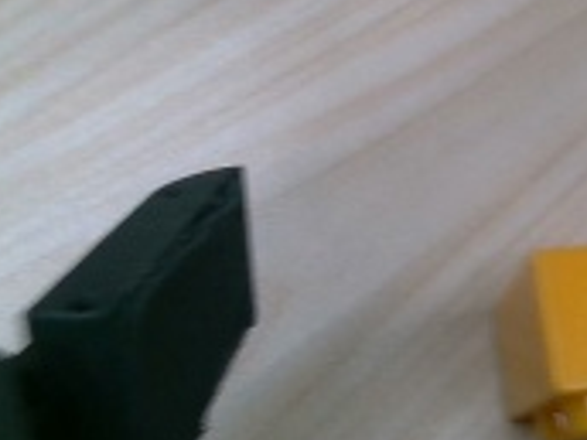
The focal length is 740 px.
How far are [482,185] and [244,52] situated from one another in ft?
0.173

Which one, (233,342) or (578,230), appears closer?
(233,342)

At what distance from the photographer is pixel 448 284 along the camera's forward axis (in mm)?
127

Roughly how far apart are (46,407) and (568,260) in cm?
6.3

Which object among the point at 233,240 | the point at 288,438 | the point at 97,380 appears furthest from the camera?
the point at 288,438

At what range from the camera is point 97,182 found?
139 mm

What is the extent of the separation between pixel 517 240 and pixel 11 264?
0.085 meters

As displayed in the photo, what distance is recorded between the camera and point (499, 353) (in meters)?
0.120

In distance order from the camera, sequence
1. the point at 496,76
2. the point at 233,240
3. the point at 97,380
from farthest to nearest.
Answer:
1. the point at 496,76
2. the point at 233,240
3. the point at 97,380

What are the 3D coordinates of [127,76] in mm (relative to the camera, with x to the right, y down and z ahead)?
(-30, -27, 146)

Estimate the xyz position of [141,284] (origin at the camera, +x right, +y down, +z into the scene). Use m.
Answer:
(-0.013, 0.006, 0.073)

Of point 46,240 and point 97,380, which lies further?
point 46,240

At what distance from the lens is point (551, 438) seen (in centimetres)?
10.9

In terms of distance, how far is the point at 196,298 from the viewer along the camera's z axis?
0.081 m

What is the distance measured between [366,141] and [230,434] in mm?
55

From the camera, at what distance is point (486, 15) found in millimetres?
146

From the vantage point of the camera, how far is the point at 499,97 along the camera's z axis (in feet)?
0.456

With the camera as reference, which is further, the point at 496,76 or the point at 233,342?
the point at 496,76

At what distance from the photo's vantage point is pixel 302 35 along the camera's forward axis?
0.147 m

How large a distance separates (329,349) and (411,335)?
1.4 centimetres

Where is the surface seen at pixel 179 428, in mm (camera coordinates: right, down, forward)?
(-11, 20, 77)

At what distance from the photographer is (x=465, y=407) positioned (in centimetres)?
11.9
